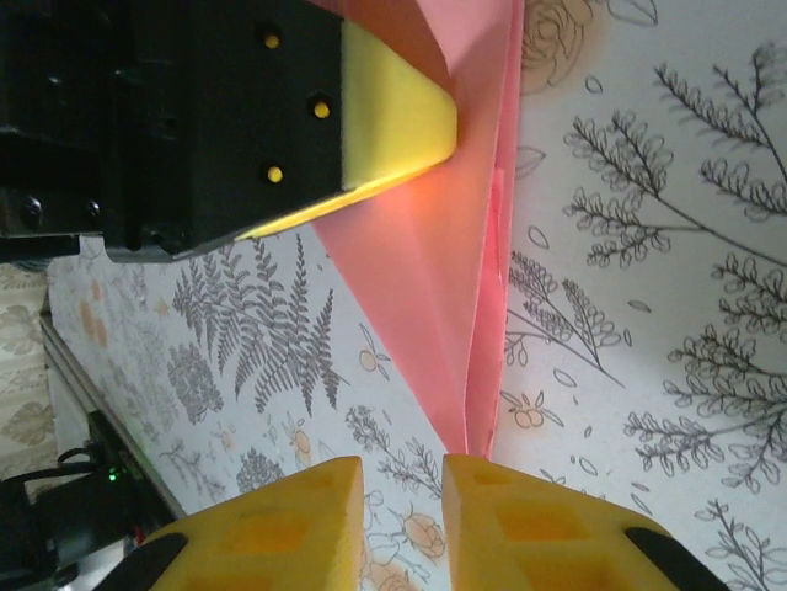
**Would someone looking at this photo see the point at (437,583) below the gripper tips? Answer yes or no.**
Yes

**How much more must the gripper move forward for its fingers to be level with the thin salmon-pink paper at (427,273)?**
~7 cm

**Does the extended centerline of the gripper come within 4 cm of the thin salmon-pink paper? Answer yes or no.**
Yes

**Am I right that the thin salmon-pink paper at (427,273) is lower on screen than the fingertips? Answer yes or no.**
No

